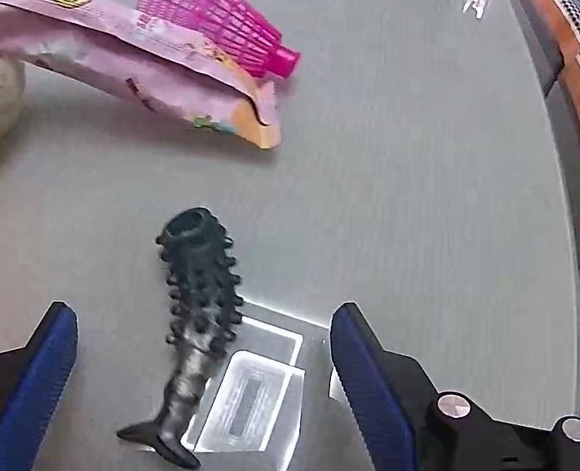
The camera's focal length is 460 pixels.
quick check: the pink snack packet @ (126, 51) or the surface at (209, 469) closer to cam? -> The surface at (209, 469)
Could you estimate how much farther the surface at (177, 136) is from the camera than the surface at (386, 421), in inches? -> 3.2 in
whats closer to the camera the surface at (218, 68) or the dark spiky toy @ (200, 331) -> The dark spiky toy @ (200, 331)
